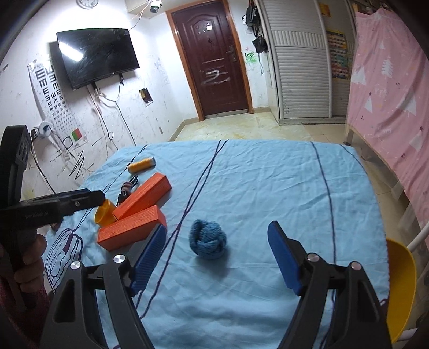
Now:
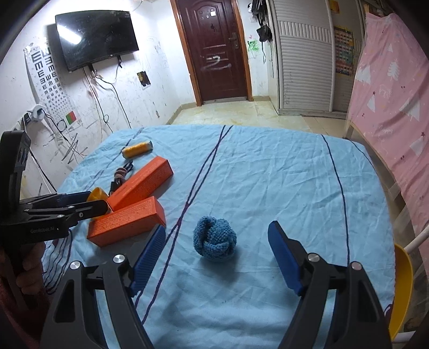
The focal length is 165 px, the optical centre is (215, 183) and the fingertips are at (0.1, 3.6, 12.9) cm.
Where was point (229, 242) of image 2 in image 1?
[219, 240]
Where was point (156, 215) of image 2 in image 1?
[158, 221]
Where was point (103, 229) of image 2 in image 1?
[111, 234]
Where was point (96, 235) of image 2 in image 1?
[105, 240]
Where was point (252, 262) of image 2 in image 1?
[241, 259]
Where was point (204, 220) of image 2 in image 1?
[197, 222]
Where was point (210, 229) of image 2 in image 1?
[202, 230]
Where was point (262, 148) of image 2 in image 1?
[253, 159]
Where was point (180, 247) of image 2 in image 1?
[178, 248]
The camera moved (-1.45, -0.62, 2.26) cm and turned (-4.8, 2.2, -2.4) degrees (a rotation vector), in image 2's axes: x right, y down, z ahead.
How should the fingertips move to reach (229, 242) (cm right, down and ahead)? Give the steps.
Match in image 1: (219, 240)
Lens distortion: too large to triangulate
Depth ≈ 11.8 cm
Right of the camera ≈ 1.1 cm
Down from the camera ≈ 4.4 cm
From the fingertips = (right, down, depth) - fingertips = (1.1, 4.4, 11.8) - (0.1, 3.6, 12.9) = (1.0, 0.8, -1.1) cm
Would the fingertips close on that exact spot? yes
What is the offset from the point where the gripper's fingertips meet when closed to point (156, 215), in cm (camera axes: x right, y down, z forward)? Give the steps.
Match in image 1: (158, 221)
Lens distortion: small
Without the rotation = (158, 221) rotated by (4.8, -2.2, 2.4) degrees = (150, 205)
Disparity in y = 205 - 215 = -10 px
Pixels from centre = 205 - 183 = 22 px
Depth = (focal length × move down - pixels from centre × move ahead) / disparity = (165 × (-0.62) - 22 × 2.26) / (-10) = (-102.3 - 49.72) / (-10) = -152.02 / (-10) = 15.2 cm
Right of the camera ≈ -5.8 cm
Down from the camera ≈ 3.2 cm
From the fingertips = (right, down, depth) - fingertips = (-5.8, 3.2, 15.2) - (0.1, 3.6, 12.9) = (-5.9, -0.4, 2.3) cm
Would the fingertips close on that exact spot? no
